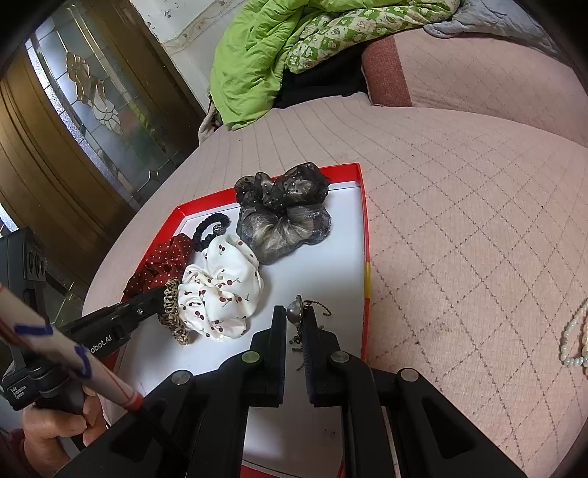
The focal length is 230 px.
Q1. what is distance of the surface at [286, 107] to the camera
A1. 49.1 centimeters

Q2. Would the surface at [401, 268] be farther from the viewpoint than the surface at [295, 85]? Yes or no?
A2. No

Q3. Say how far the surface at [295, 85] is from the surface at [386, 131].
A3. 34.4 centimeters

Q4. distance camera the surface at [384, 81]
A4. 34.4 centimeters

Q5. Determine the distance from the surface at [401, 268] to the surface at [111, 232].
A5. 101.4 centimeters

